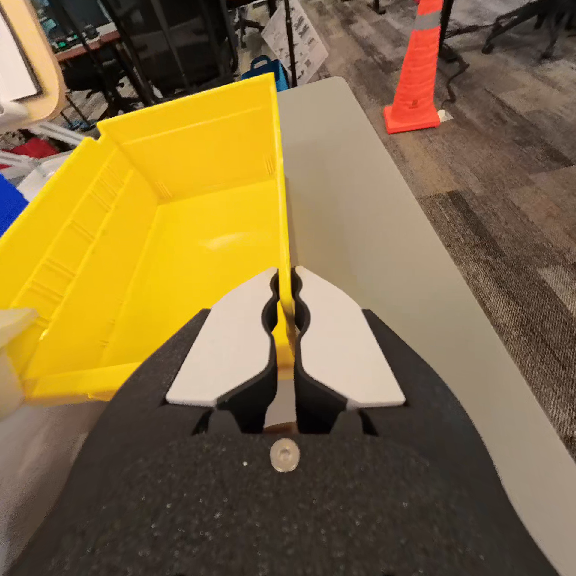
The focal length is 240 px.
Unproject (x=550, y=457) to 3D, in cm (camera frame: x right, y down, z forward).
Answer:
(14.4, 9.2, 13.2)

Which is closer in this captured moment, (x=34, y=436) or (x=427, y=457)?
(x=427, y=457)

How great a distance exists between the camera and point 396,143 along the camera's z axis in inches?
57.04

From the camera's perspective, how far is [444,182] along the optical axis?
3.930ft

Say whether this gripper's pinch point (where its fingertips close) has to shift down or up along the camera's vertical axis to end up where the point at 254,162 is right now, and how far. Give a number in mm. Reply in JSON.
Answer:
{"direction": "up", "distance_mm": 154}

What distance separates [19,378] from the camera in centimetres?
16.8

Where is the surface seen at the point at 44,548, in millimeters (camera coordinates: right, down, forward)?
(-41, 44, 41)

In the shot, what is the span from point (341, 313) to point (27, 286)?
9.20 inches

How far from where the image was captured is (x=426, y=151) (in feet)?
4.436

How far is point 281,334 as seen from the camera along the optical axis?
0.185 meters

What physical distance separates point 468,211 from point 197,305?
4.187ft

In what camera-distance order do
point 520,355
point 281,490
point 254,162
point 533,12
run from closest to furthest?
1. point 281,490
2. point 254,162
3. point 520,355
4. point 533,12

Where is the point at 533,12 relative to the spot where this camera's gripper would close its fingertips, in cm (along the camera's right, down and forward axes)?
(168.3, -187.9, 151.5)

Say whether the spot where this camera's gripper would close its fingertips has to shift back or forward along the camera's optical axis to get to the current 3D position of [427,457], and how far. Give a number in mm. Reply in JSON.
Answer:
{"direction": "back", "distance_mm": 91}

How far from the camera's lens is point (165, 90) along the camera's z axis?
4.646ft

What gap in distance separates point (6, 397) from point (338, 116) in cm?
48.5

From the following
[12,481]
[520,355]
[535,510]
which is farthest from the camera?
[520,355]

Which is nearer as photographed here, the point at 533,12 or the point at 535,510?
the point at 535,510

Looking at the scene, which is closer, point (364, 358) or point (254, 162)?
point (364, 358)

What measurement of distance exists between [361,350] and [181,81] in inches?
73.11

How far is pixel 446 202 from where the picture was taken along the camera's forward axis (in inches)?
44.45

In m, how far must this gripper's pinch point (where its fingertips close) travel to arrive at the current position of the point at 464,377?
0.138

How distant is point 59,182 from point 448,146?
1.709 meters

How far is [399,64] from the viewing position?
202.1cm

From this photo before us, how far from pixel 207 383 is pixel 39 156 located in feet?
9.753

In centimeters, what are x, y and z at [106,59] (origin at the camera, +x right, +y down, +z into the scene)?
(-142.4, -179.4, 189.8)

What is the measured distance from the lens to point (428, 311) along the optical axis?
189mm
